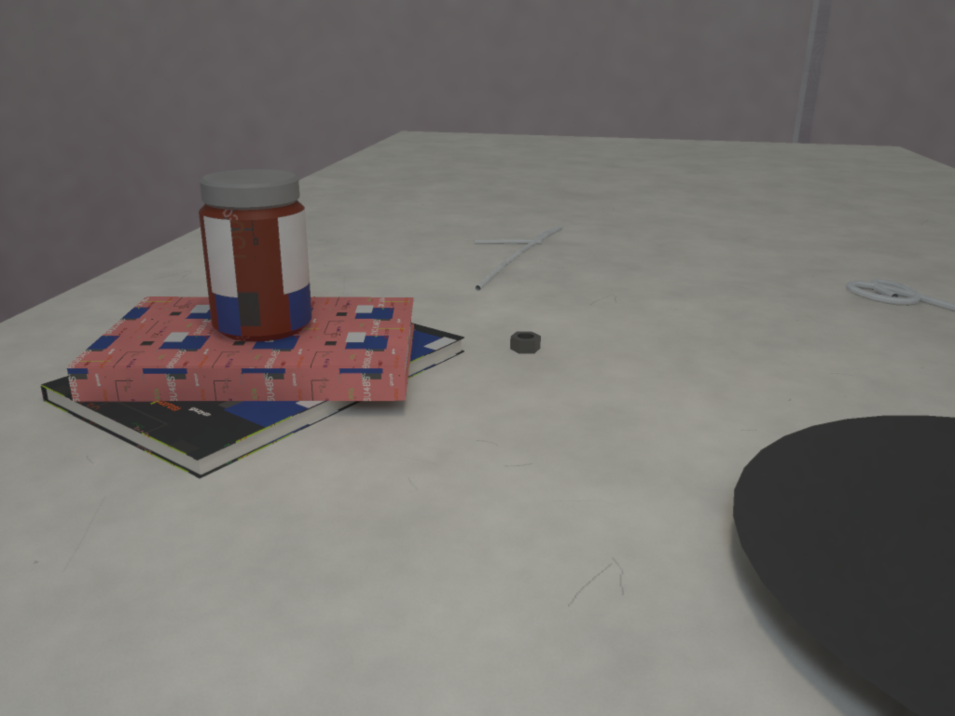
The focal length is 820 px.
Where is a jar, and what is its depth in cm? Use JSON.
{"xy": [256, 254], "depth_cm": 48.1}
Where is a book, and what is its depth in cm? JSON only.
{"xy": [229, 369], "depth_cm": 47.1}
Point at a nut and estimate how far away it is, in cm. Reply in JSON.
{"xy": [525, 342], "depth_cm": 58.2}
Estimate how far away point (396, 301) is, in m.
0.586
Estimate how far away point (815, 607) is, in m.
0.304
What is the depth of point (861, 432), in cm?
43.5
